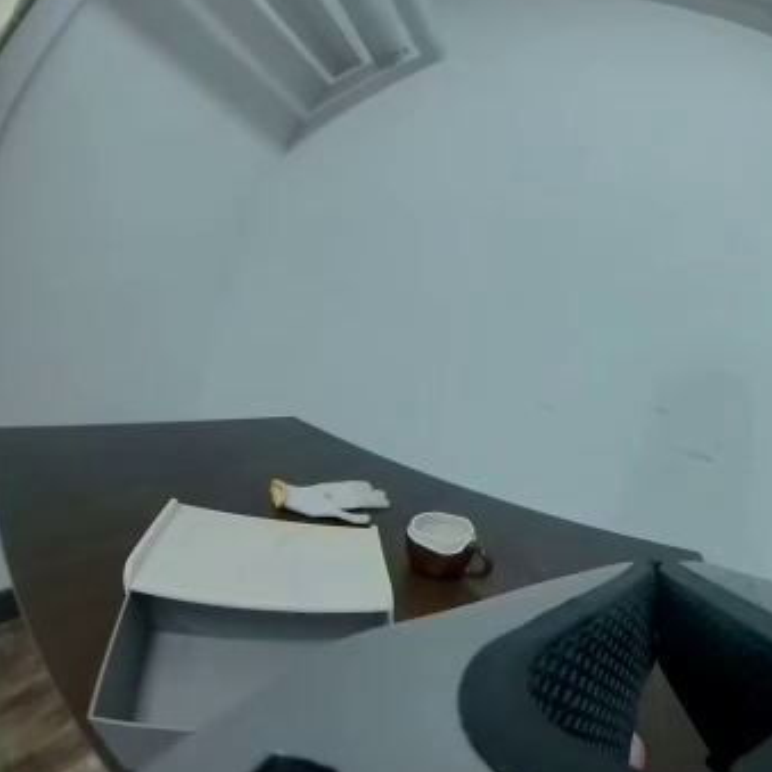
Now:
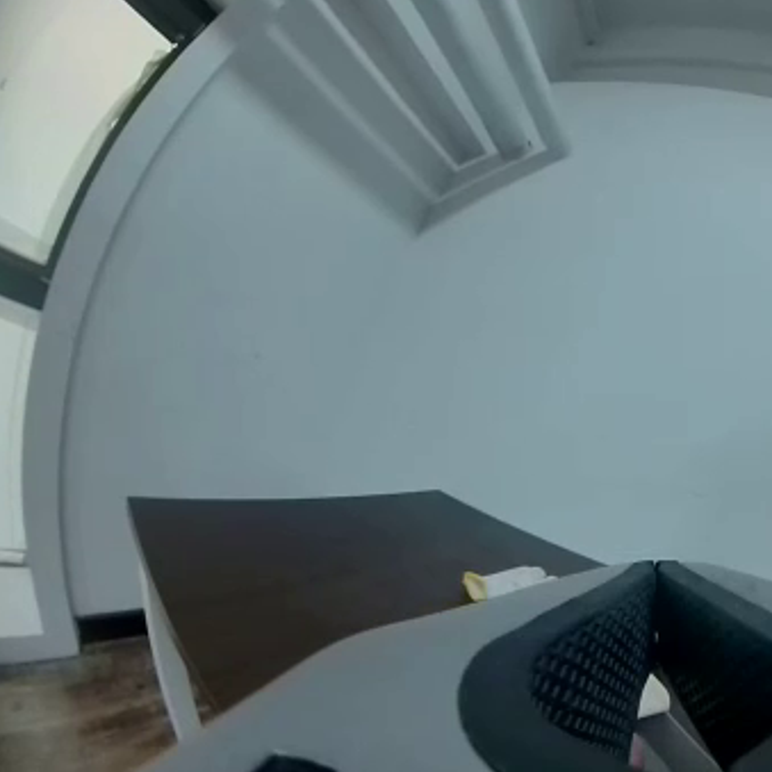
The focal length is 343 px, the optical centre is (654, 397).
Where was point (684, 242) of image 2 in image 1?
[548, 140]
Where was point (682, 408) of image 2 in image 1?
[529, 313]
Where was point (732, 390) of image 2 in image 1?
[584, 293]
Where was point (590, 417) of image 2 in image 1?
[435, 327]
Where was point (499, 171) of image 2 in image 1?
[373, 79]
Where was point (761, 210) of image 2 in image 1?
[638, 109]
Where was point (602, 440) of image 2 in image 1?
[446, 350]
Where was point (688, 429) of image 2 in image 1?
[536, 335]
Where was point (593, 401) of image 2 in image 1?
[438, 309]
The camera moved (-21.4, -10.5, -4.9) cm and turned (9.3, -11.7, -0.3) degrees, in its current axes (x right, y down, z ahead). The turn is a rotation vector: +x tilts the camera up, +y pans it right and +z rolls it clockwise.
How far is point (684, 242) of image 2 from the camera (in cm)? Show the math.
In image 1: (548, 140)
Lens distortion: too large to triangulate
Depth ≈ 105.3 cm
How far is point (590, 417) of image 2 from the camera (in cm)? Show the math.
In image 1: (435, 327)
Lens distortion: too large to triangulate
Depth ≈ 97.4 cm
